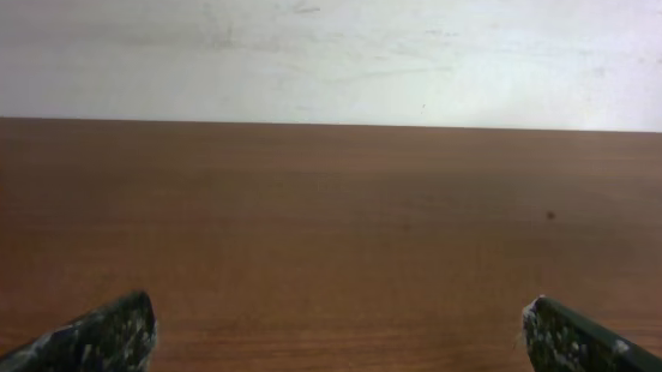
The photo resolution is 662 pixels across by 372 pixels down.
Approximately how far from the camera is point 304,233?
1.265 feet

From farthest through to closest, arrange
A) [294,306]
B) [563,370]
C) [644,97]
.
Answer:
[644,97] > [294,306] > [563,370]

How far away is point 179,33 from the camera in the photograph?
0.560 metres

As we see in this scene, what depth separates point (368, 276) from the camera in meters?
0.337

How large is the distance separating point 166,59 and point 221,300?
1.359ft

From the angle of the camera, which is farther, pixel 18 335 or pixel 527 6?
pixel 527 6

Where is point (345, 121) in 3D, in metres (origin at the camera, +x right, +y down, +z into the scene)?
(0.025, -0.103, 0.623)

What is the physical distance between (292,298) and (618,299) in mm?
272

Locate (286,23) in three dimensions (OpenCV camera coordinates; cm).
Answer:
(-6.3, -23.0, 54.8)

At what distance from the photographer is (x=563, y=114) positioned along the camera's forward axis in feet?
1.983

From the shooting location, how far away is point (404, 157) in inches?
20.59

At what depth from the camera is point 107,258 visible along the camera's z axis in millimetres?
355

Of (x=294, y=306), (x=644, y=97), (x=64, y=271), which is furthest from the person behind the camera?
(x=644, y=97)

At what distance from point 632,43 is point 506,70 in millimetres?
185

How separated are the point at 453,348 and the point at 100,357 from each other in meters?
0.255

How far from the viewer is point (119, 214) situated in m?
0.412

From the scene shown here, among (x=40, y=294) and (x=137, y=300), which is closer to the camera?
(x=137, y=300)

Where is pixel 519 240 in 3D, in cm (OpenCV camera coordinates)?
(18.8, 5.4, 37.8)

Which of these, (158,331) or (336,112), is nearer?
(158,331)

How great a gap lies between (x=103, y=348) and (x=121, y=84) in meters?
0.621

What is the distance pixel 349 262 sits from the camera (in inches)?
13.88

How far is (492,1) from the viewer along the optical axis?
0.522 meters

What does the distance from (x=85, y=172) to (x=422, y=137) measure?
0.451 m
